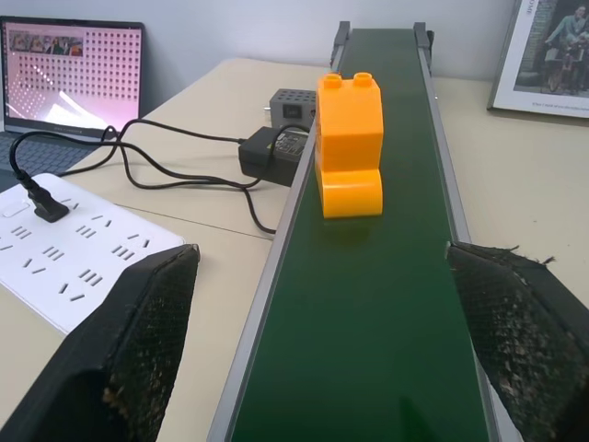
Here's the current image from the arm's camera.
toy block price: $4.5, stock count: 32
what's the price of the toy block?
$4.5

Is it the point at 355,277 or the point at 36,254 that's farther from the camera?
the point at 36,254

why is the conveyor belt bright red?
it isn't red, the belt is dark green.

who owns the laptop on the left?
i can't tell who owns it from the photo.

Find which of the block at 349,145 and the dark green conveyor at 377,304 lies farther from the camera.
the block

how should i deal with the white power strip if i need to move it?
unplug it from the wall first and keep it away from anything wet.

